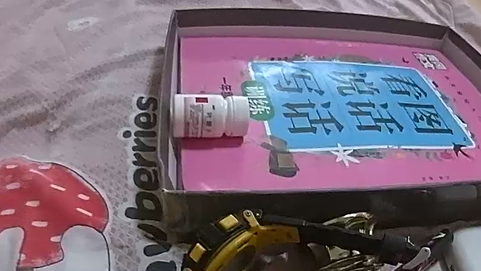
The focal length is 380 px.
From the image, the width of the white pill bottle is estimated at 27 millimeters.
A ruler laid along the white pill bottle would read about 47 millimeters.
In this image, the depth of the white pill bottle is roughly 223 millimeters.
